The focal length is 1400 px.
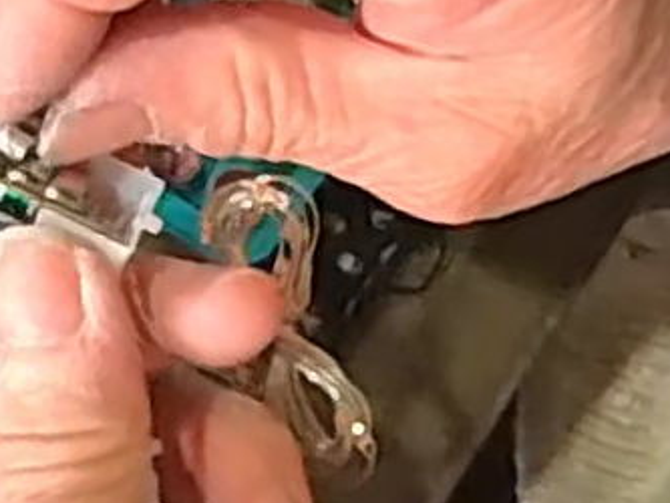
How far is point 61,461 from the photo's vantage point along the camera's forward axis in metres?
0.173

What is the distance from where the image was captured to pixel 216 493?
0.645 feet

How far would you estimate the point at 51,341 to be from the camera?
177mm

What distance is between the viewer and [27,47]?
166 mm

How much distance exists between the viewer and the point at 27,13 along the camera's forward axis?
0.539 ft

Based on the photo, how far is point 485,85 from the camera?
18.4 centimetres

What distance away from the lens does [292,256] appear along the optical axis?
202 millimetres
